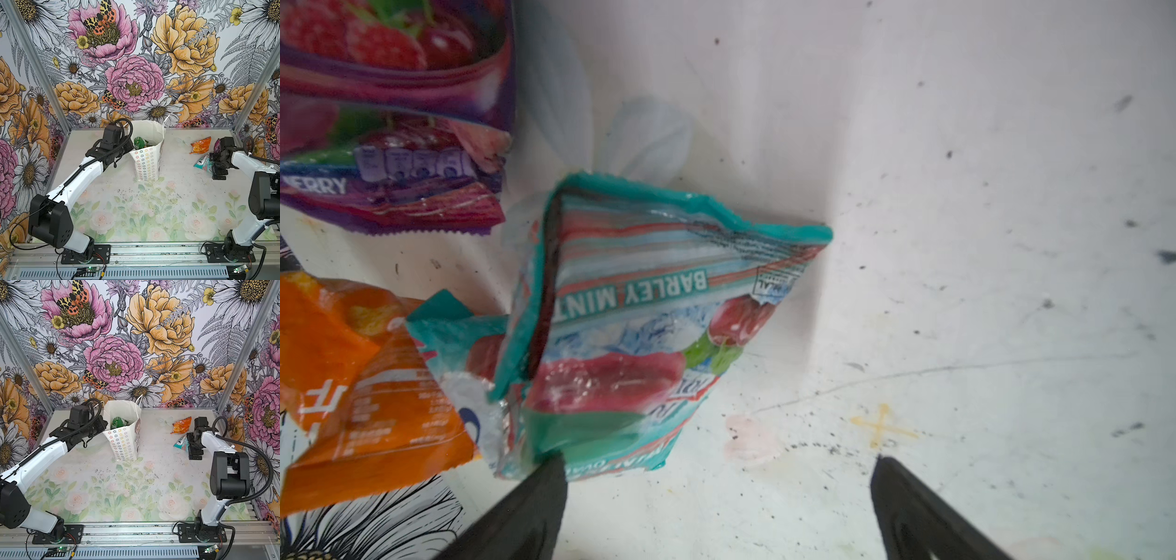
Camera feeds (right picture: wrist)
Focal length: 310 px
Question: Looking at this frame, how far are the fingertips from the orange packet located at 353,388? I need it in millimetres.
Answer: approx. 137 millimetres

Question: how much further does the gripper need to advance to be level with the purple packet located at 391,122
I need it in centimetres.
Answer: approx. 5.9 centimetres

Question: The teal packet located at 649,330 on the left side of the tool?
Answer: yes

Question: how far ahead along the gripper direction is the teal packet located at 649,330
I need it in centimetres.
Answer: approx. 0.9 centimetres

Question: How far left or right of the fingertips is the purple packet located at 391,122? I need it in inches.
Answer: 4.3 inches left

